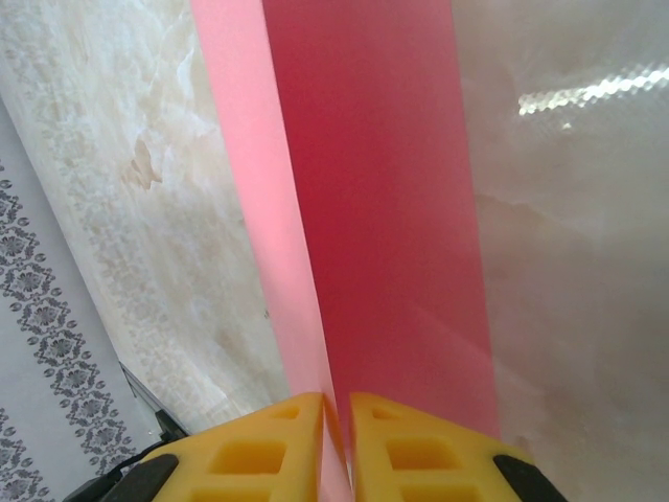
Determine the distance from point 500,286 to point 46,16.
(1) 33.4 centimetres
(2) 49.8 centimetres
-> 1
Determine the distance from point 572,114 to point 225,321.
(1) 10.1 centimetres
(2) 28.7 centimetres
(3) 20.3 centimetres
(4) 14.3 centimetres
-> 3
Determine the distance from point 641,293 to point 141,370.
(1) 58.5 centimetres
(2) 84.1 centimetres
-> 1
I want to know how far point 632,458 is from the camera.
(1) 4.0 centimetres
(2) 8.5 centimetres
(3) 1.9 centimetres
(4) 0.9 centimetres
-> 2
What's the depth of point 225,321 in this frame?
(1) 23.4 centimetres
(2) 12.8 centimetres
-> 1
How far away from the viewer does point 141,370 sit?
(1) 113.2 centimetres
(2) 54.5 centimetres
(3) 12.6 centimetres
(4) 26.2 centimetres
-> 2
